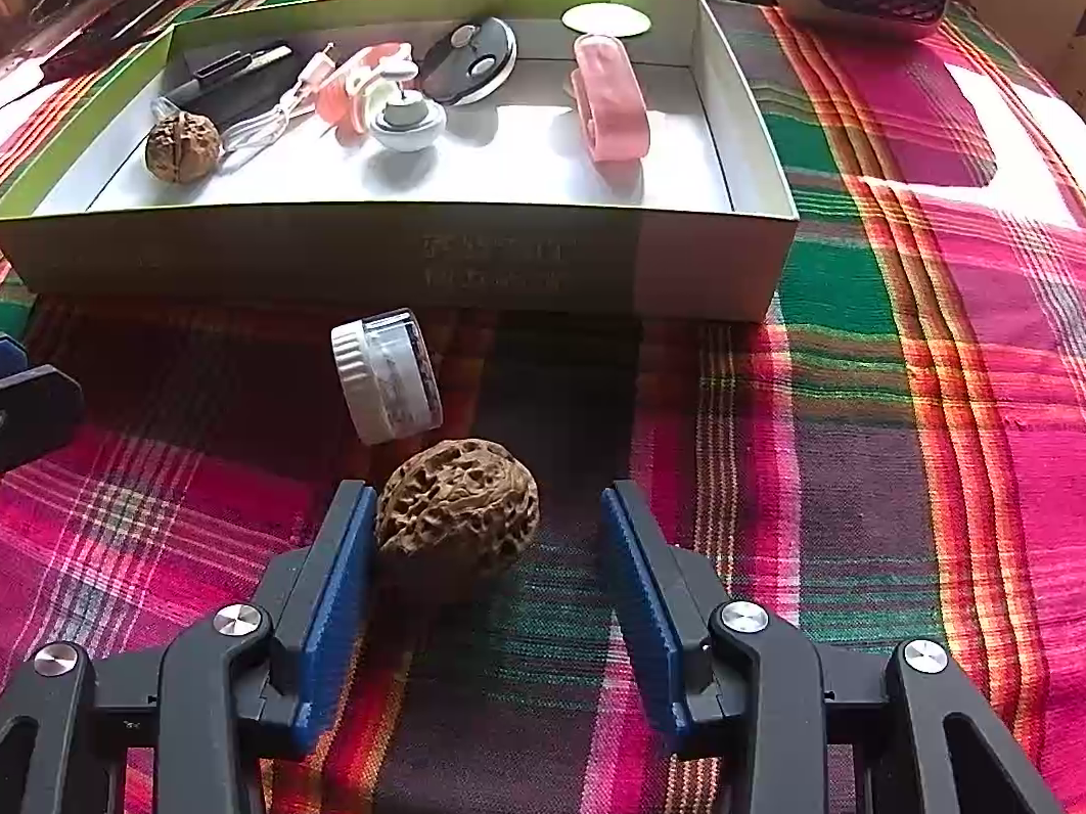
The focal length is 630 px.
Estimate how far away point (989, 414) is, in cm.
13.0
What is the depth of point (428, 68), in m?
0.236
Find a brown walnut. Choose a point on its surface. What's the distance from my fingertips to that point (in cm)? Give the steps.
Where the fingertips would meet: pixel (487, 515), depth ≈ 12.9 cm
Brown walnut: pixel (461, 506), depth ≈ 10.8 cm
Ahead = object depth − fingertip depth = 10.8 − 12.9 = -2.1 cm
Right of the fingertips ≈ -0.5 cm
Down from the fingertips ≈ -0.7 cm
Straight-line distance = √(ahead² + right² + down²) = √((-2.1)² + (-0.5)² + (-0.7)²) = 2.3 cm
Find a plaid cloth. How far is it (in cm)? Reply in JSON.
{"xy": [984, 428], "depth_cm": 12.8}
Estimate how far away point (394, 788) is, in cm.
9.5
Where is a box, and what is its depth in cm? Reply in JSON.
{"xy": [500, 216], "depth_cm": 13.9}
